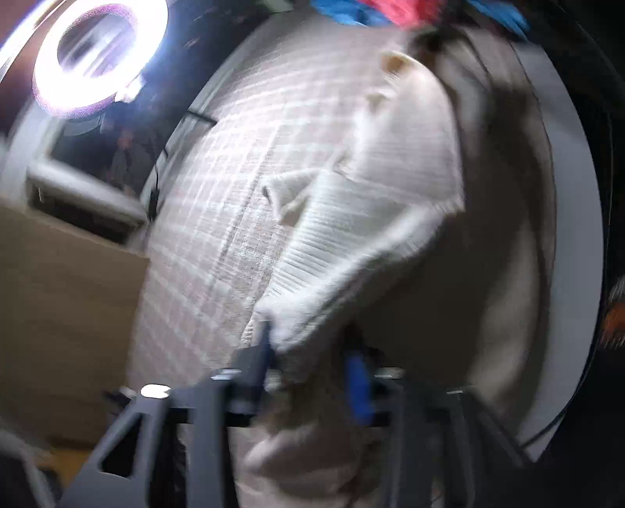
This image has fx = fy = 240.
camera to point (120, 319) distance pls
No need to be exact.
38 centimetres
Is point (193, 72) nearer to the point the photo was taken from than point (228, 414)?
no
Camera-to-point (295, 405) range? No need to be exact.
10 centimetres
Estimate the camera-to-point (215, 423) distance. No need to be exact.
5 centimetres
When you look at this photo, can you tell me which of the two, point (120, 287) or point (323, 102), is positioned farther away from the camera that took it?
point (120, 287)
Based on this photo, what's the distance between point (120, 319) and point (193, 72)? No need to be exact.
62 centimetres
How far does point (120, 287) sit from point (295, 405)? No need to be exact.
47 centimetres
